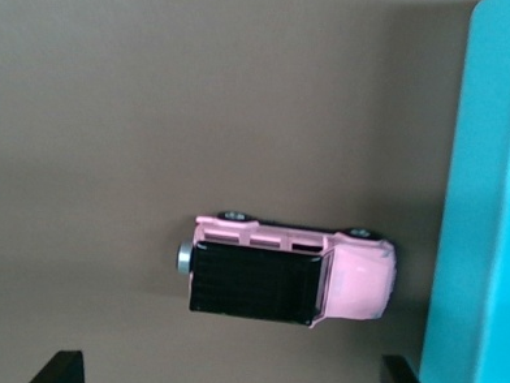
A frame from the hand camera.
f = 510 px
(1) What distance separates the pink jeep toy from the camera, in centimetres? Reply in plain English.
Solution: The pink jeep toy sits about 28.1 cm away.
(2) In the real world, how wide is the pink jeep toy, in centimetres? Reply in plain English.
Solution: Maybe 5.3 cm.
